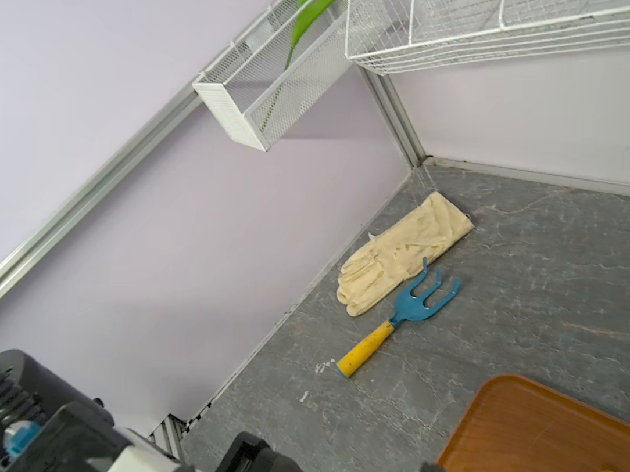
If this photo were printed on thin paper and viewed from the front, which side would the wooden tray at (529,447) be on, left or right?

right

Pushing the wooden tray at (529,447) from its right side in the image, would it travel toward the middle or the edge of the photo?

the middle

